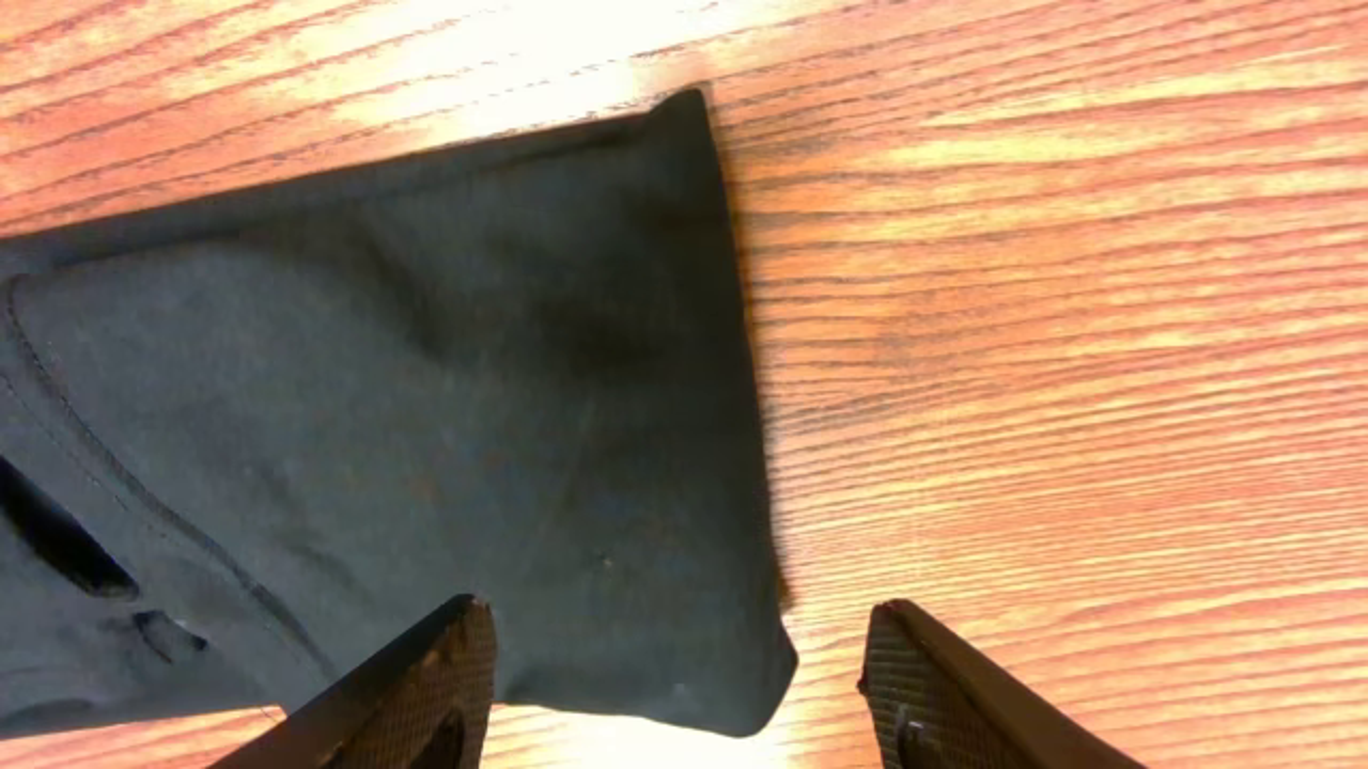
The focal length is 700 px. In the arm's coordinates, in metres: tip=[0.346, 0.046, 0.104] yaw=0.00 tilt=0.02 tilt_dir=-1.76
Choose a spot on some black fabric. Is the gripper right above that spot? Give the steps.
Black fabric: at (377, 381)
Where the gripper would land: (681, 346)
Error right in the image ≈ -0.082 m
Error up in the image ≈ -0.009 m
Image right, in the arm's axes = (cos(yaw), sin(yaw)) = (cos(0.00), sin(0.00)) = (1.000, 0.000)
Image up, in the arm's axes = (-sin(yaw), cos(yaw)) = (0.000, 1.000)
Move = error right * image right + error up * image up = -0.082 * (1.000, 0.000) + (-0.009) * (0.000, 1.000) = (-0.082, -0.009) m
New position = tip + move = (0.346, 0.046) + (-0.082, -0.009) = (0.264, 0.037) m
Distance to move = sqrt((-0.082)^2 + (-0.009)^2) = 0.082 m
Lined up (within 0.02 m)? 0.082 >= 0.02, so no
